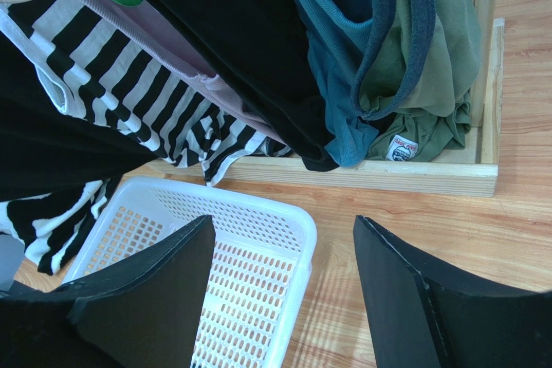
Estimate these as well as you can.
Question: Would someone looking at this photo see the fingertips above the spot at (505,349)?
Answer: yes

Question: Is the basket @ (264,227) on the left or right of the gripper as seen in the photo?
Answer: left

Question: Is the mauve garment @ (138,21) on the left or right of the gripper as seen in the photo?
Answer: left

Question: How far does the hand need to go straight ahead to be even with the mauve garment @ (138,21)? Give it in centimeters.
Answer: 19.1 cm

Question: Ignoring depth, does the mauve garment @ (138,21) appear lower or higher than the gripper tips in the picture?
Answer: higher

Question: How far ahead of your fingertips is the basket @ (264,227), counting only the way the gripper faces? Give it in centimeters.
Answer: 14.5 cm

